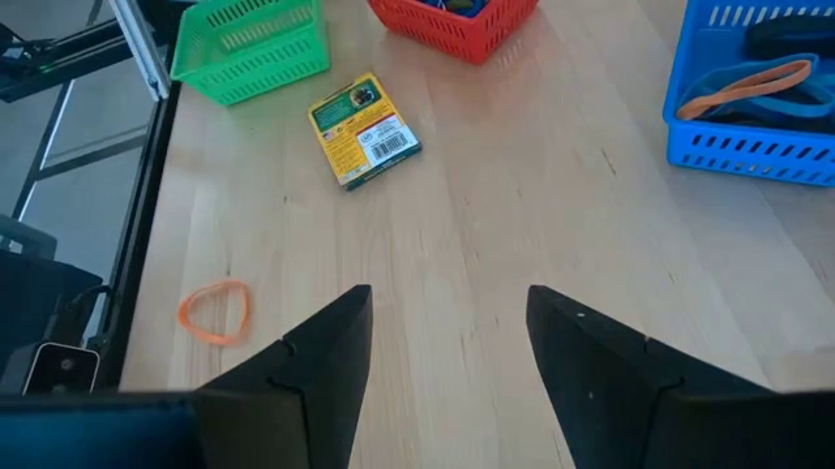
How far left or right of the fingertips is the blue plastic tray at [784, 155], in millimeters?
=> 191 mm to the right
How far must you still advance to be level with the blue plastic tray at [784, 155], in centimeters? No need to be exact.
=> 13 cm
